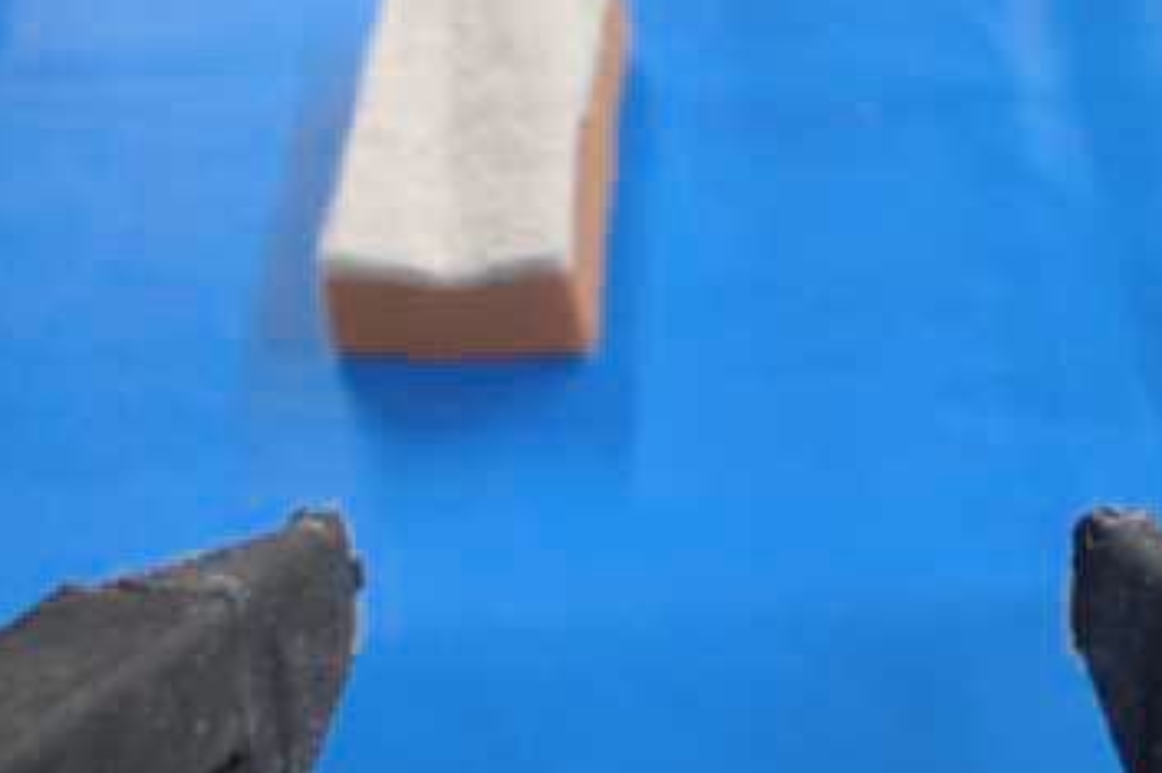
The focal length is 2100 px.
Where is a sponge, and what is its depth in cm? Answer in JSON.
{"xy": [465, 231], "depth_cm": 45.4}
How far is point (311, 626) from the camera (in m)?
0.153
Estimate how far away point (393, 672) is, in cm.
41.6
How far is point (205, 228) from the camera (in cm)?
50.0
